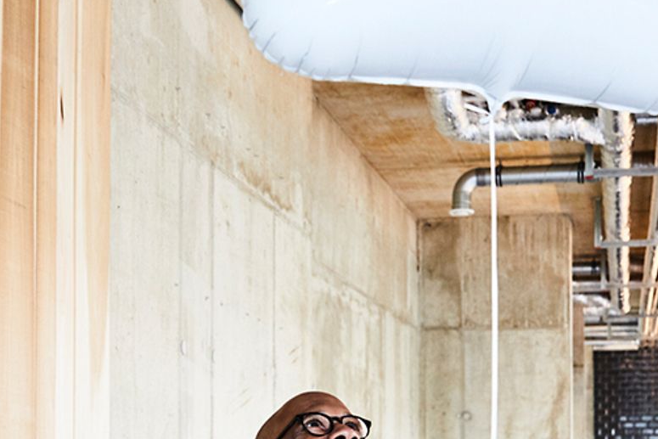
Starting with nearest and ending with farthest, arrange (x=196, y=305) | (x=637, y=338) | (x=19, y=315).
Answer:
1. (x=19, y=315)
2. (x=196, y=305)
3. (x=637, y=338)

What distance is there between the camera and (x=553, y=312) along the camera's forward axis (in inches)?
375

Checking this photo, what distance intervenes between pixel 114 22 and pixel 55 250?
4.78 ft

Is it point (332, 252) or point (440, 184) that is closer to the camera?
point (332, 252)

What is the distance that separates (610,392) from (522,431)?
9.74 meters

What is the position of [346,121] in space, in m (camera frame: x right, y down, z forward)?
(0.10, -0.54, 7.10)

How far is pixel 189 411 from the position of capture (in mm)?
4254

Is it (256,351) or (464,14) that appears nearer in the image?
(464,14)

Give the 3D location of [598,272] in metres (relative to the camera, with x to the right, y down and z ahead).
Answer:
(2.52, 0.50, 11.71)

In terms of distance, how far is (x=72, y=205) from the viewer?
8.20 ft

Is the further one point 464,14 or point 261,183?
point 261,183

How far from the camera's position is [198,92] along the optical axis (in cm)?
447

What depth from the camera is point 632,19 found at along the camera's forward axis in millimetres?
1821

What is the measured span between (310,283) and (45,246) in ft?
11.7

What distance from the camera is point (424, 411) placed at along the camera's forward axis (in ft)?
31.4

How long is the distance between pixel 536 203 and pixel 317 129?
322cm

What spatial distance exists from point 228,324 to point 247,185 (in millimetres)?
612

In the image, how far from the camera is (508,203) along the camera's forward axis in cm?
929

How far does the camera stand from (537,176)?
25.8ft

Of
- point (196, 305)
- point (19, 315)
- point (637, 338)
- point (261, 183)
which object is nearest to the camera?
point (19, 315)

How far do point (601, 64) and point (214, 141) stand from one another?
114 inches

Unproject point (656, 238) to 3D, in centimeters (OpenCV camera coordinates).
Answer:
(226, 12, 859)

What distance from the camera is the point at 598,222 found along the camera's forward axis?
9000mm
